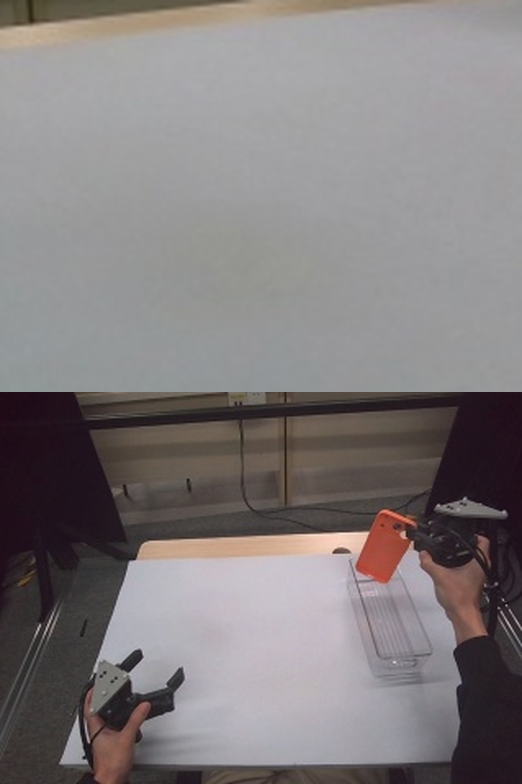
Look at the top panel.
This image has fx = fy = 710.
distance from camera to point (x=70, y=351)	21.5 cm
point (x=47, y=217) z distance from camera	27.3 cm
point (x=194, y=318) depth estimate	23.3 cm
point (x=89, y=165) camera distance	30.8 cm
spatial distance point (x=89, y=165) to point (x=184, y=269)	8.4 cm
measured distance point (x=298, y=377) to point (x=70, y=351)	7.0 cm
point (x=184, y=269) camera range	25.3 cm
measured depth of point (x=34, y=288)	23.7 cm
